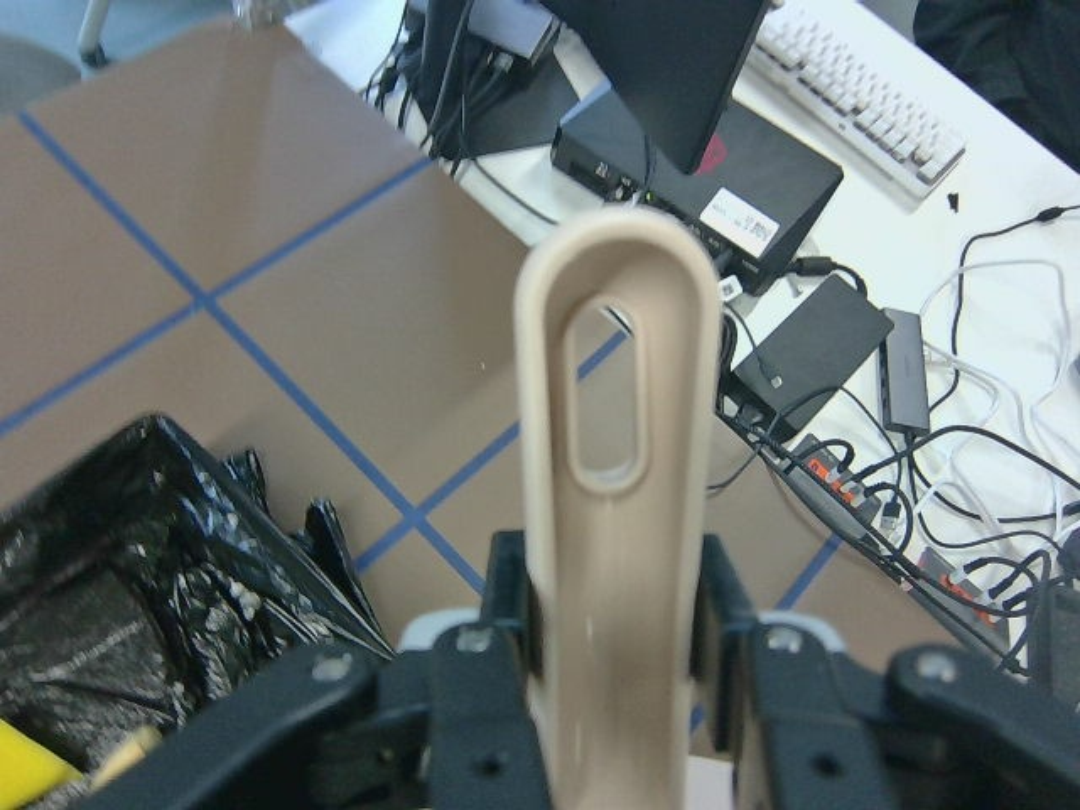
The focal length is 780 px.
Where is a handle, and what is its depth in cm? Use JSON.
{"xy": [613, 535], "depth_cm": 15.4}
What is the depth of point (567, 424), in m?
0.145
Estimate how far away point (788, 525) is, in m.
0.631
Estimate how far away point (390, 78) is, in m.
0.782
